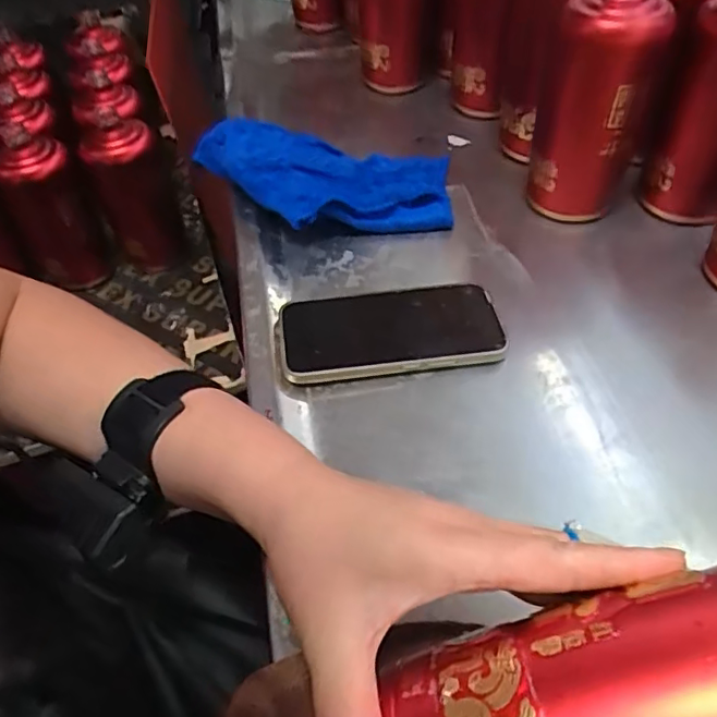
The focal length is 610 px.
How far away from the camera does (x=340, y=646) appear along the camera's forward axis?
21.2cm

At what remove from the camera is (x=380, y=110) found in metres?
0.648

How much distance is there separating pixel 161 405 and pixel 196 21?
1603 millimetres

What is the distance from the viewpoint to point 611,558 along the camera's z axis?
0.734ft

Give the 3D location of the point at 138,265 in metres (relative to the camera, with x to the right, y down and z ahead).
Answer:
(-0.263, -0.112, 0.733)

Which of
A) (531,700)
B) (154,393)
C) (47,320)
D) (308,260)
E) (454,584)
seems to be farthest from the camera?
(308,260)

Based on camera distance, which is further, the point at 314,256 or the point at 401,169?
the point at 401,169

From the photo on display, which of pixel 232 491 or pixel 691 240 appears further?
pixel 691 240

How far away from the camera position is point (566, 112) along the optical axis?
58.2 centimetres

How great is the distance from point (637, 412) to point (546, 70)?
1.140ft

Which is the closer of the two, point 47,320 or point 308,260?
point 47,320

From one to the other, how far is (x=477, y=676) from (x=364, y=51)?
2.065ft

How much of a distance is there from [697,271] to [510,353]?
7.09 inches

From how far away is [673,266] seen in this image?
0.492 meters

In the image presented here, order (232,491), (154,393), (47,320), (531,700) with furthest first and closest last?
(47,320) > (154,393) > (232,491) > (531,700)

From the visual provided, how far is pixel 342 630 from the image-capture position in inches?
8.44

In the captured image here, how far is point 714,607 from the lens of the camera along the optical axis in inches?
7.85

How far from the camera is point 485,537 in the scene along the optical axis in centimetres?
22.4

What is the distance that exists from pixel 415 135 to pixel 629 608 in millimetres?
517

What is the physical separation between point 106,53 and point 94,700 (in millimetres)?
723

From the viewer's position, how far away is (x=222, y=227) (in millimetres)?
1004

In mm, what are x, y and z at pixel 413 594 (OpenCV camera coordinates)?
(20, 85, 221)

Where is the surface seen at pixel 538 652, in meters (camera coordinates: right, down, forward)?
(0.060, 0.098, 0.205)
